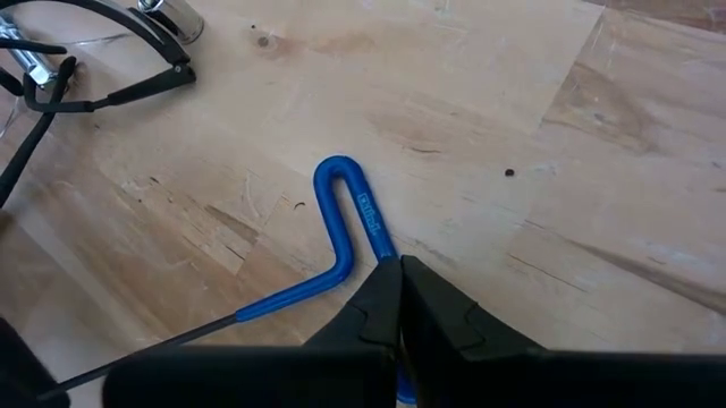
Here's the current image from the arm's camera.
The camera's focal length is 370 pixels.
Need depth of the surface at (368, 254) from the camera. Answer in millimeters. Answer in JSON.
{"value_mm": 93}
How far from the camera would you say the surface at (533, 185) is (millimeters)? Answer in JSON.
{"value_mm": 84}
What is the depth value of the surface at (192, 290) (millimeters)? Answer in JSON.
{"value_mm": 102}
